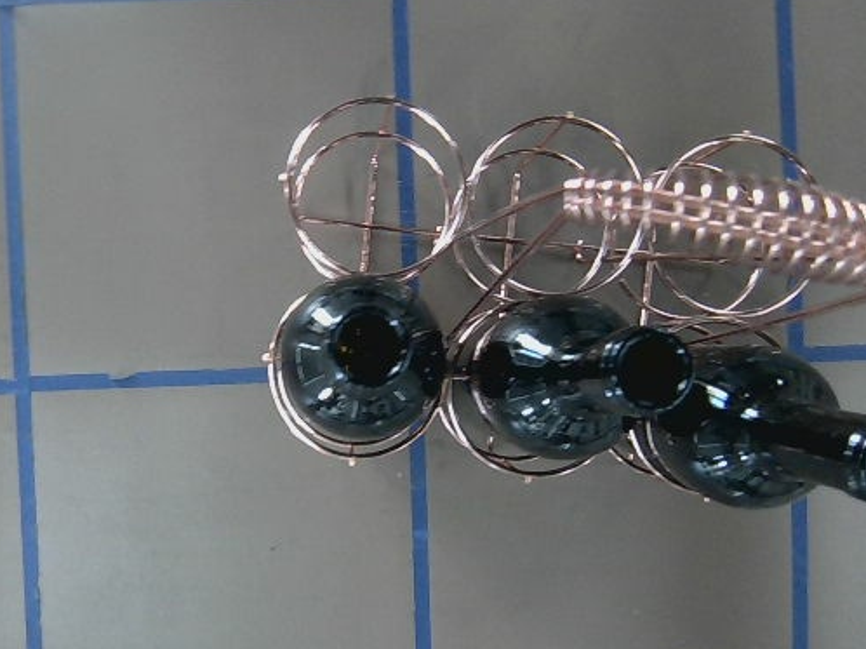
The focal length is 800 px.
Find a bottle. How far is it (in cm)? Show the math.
Location: (759, 432)
Edge pixels: (779, 352), (779, 503)
Apparent size = 503 − 352 = 151 px
True size ≈ 6.3 cm
Depth = focal length × true size / apparent size = 800 × 6.3 / 151 = 33.4 cm
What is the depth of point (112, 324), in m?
0.50
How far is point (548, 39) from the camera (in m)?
0.49
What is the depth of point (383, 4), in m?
0.49
